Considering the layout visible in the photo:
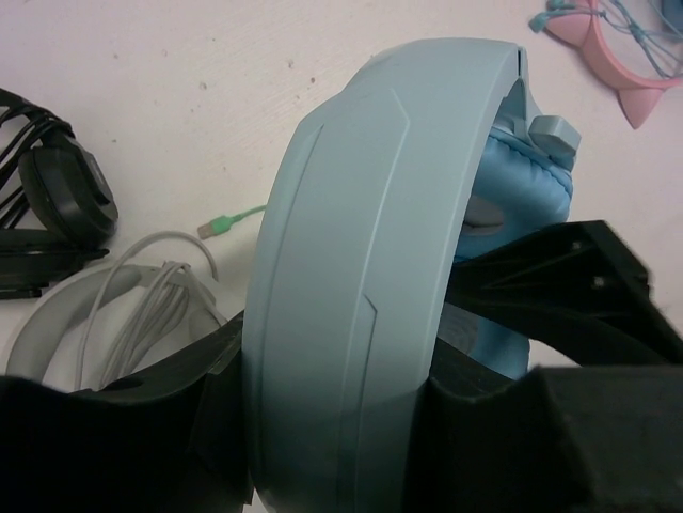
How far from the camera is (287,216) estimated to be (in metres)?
0.091

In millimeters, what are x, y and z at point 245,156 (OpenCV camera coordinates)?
(-96, -103, 407)

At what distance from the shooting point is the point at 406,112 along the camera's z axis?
0.294ft

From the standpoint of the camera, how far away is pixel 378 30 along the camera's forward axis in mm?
439

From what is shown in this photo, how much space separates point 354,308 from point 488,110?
0.050 m

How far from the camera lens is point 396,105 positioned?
0.091 metres

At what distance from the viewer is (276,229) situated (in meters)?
0.092

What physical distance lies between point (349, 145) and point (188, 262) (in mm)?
338

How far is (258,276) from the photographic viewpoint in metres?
0.093

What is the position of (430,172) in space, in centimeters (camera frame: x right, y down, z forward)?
(1.7, -1.8, 8.3)

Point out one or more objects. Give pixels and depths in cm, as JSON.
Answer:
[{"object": "headphones", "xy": [352, 267], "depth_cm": 8.4}]

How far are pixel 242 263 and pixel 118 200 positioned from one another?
0.126m

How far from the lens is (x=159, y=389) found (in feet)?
0.240

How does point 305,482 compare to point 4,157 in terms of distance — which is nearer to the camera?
point 305,482

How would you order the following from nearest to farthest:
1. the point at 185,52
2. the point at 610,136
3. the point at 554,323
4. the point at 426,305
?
the point at 426,305 < the point at 554,323 < the point at 185,52 < the point at 610,136

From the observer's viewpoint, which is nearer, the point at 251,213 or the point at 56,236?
the point at 56,236

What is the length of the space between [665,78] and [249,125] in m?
0.510

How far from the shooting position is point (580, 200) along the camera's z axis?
0.481 meters
